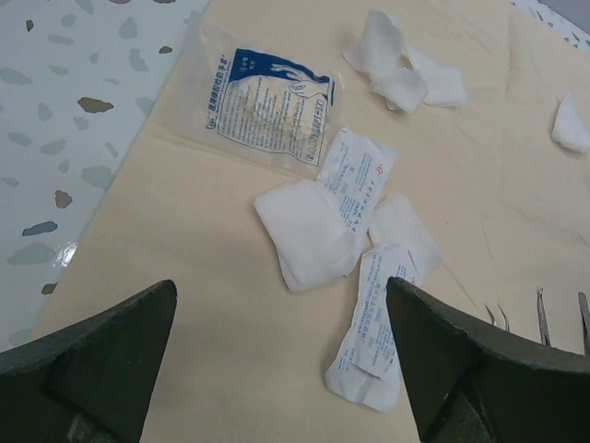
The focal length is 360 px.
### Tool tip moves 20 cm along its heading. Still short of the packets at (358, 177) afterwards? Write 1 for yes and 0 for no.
0

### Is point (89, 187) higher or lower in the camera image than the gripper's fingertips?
Higher

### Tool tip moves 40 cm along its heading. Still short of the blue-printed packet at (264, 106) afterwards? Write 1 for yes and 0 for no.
0

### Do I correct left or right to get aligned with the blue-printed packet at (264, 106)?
Left

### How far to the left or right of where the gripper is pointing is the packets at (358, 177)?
Right 5.2 cm

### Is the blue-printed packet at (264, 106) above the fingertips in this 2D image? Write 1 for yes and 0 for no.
1

